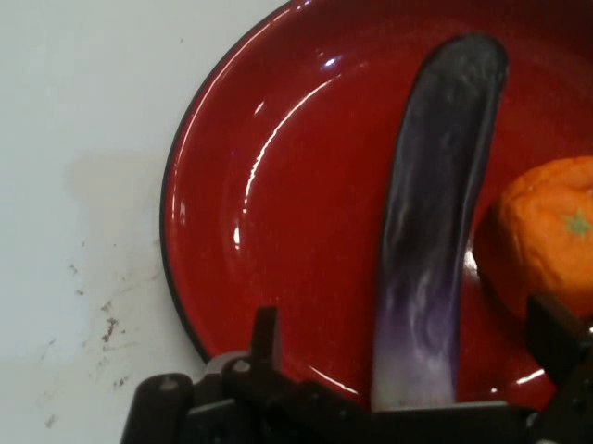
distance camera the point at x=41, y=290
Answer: Maybe 28.6 centimetres.
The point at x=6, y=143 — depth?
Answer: Depth: 32.7 centimetres.
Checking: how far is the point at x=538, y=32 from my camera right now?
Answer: Depth: 27.8 centimetres.
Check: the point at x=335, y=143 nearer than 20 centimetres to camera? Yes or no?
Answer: no
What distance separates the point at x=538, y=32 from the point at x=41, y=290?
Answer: It comes to 27.9 centimetres.
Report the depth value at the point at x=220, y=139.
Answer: I'd say 27.9 centimetres.
